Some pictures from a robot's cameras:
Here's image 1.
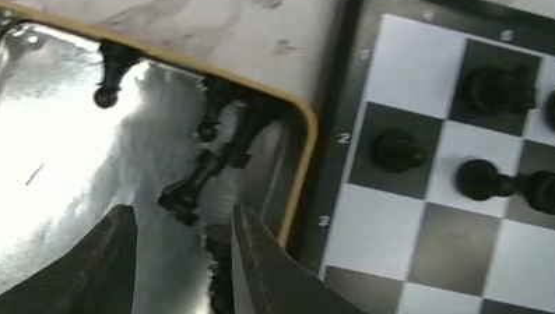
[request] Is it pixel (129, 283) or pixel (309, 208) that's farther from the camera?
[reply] Pixel (309, 208).
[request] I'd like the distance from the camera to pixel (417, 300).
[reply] 0.239 metres.
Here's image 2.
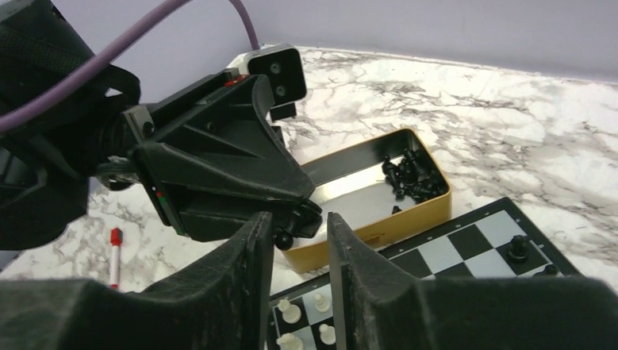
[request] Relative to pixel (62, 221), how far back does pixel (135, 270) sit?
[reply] 0.235 metres.
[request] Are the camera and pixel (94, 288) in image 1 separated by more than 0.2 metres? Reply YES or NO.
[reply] NO.
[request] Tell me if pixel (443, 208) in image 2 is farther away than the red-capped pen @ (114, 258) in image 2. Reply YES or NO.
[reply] NO.
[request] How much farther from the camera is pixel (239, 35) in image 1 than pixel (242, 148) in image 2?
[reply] 0.063 metres.
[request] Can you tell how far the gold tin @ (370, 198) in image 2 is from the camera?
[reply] 0.426 metres.
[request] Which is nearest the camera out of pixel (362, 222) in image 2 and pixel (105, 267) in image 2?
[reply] Pixel (362, 222) in image 2.
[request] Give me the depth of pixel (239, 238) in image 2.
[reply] 0.109 metres.
